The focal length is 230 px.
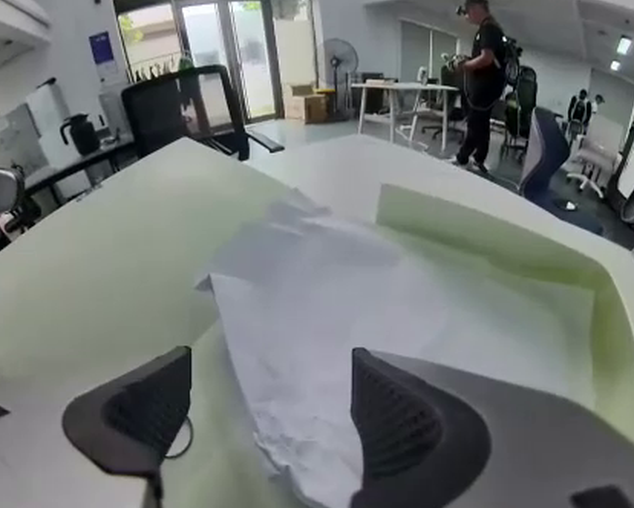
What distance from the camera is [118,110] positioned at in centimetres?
88.9

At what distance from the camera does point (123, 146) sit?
33.77 inches

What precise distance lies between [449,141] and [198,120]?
3500 millimetres

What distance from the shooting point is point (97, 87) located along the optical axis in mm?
2074

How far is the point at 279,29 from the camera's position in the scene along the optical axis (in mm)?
3255

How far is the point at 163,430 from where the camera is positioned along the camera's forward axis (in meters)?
0.060

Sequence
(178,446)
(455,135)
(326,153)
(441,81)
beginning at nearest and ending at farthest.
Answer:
(178,446), (326,153), (441,81), (455,135)

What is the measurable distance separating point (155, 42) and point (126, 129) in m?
3.428

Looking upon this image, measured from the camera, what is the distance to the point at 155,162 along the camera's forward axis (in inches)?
9.57

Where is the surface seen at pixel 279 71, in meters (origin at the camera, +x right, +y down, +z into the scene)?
(-0.594, -3.574, 3.746)

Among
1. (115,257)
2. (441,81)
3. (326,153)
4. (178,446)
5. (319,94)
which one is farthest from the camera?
(319,94)

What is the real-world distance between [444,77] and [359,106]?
2.204 m

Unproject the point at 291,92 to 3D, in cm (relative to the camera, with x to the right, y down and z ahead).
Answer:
(-37.7, -309.4, 386.7)

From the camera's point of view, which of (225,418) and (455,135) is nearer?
(225,418)

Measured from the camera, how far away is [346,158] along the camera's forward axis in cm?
39.8

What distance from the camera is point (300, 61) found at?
382.4cm

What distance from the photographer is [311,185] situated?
1.060 ft

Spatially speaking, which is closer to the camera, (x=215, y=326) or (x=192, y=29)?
(x=215, y=326)

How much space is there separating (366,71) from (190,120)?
5.294 m

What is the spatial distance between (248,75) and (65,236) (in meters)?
4.874

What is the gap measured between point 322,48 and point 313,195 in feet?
15.958

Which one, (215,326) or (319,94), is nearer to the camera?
(215,326)

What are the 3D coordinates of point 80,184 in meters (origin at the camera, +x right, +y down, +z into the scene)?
(-3.337, -0.974, 2.180)
